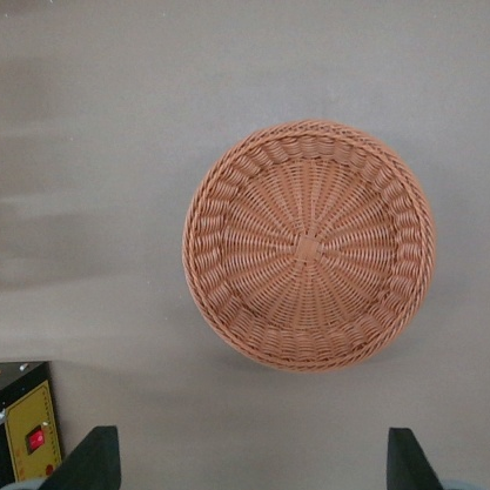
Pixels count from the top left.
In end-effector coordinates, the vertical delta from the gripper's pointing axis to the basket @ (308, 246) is 3.6 cm up.
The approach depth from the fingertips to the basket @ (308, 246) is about 41.9 cm.
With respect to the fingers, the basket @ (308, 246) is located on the right.
